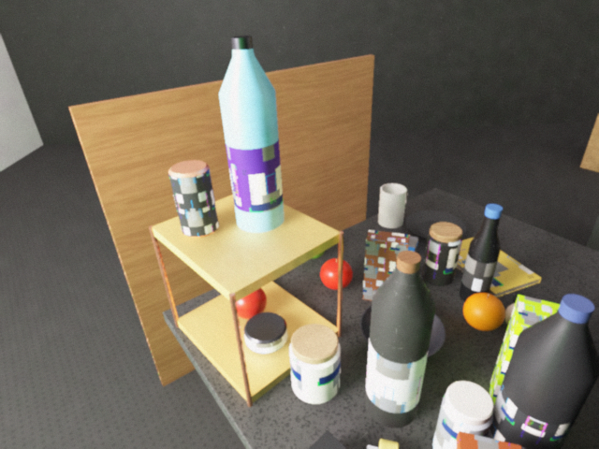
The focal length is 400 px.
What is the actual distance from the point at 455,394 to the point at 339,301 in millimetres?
273

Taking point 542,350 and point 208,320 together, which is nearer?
point 542,350

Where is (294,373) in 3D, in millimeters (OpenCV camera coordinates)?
(-9, 253, 675)

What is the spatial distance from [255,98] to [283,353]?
1.546ft

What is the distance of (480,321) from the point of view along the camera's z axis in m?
0.786

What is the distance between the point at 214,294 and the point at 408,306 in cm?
55.1

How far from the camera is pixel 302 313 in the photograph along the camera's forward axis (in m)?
0.858

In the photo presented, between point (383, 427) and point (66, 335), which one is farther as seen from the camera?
point (66, 335)

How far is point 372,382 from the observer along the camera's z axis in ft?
2.050

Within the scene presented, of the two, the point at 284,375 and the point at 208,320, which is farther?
the point at 208,320

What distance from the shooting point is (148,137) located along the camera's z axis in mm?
1067

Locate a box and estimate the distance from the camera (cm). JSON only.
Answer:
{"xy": [381, 258], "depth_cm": 84.3}

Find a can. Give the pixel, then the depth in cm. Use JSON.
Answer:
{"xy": [194, 198], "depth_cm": 65.5}

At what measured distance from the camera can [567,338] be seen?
0.443 metres

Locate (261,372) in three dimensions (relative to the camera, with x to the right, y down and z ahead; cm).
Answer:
(-7.0, 27.2, 73.1)

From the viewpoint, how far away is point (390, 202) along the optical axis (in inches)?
44.59

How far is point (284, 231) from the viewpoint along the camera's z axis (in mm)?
704

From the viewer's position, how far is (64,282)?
200.8 cm

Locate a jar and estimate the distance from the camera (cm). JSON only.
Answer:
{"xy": [314, 363], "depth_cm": 63.8}

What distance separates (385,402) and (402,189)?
684 millimetres
